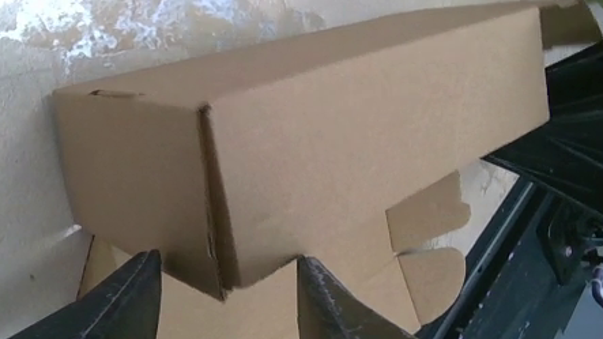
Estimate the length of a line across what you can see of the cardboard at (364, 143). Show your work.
Real size ≈ 20.3 cm
Edge pixels: (73, 207), (546, 104)
Apparent size = √((546 - 73)² + (207 - 104)²) = 484 px
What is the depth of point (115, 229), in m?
0.176
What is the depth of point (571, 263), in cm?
47.0
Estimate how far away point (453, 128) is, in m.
0.190
